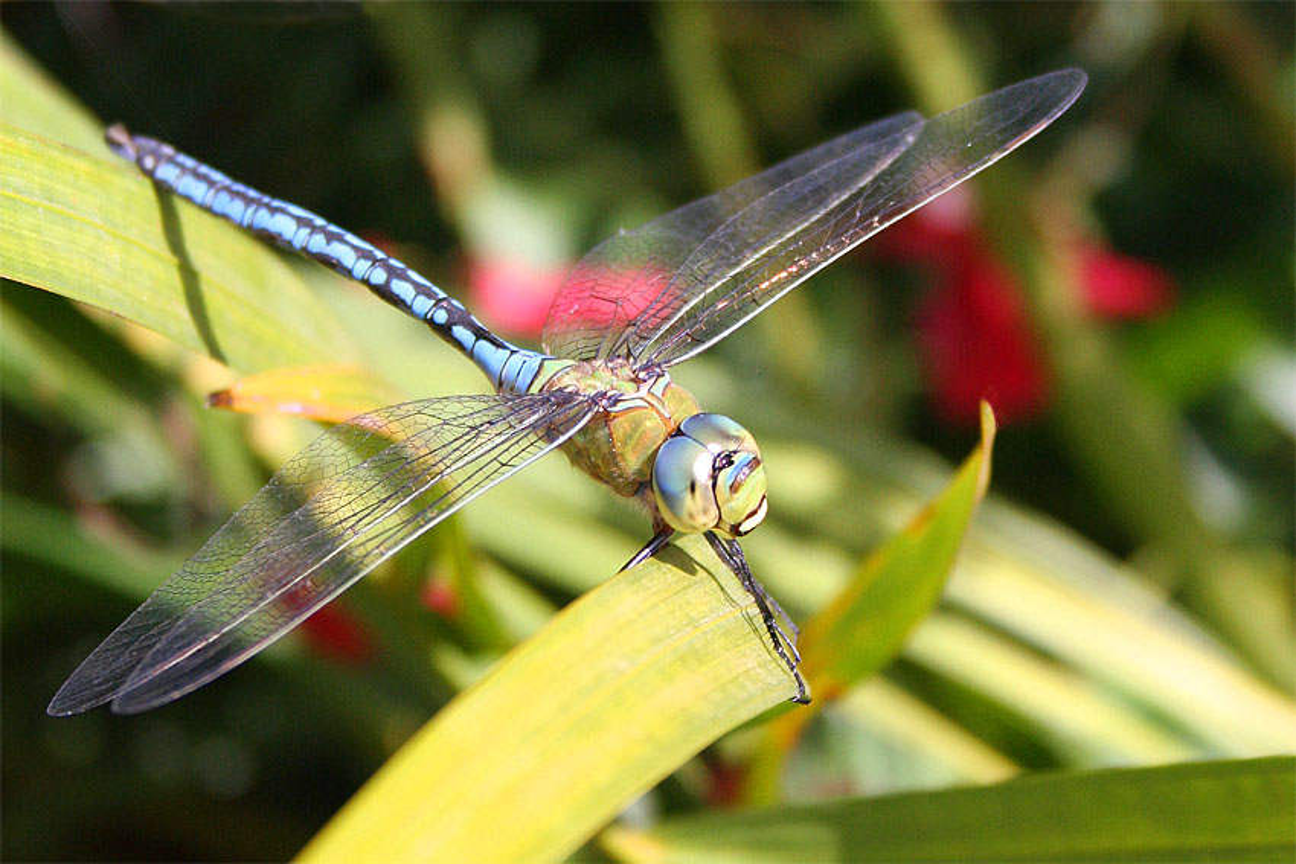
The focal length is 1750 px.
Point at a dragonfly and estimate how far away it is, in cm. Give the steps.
Location: (535, 389)
Edge pixels: (48, 709), (1084, 84)
Apparent size = √((1084 − 48)² + (709 − 84)²) = 1210 px
Actual size ≈ 9.8 cm
Distance from the camera = focal length × actual size / apparent size = 1750 × 9.8 / 1210 = 14.2 cm
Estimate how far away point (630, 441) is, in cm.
14.1
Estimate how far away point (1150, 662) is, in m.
0.171
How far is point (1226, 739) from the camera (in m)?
0.167
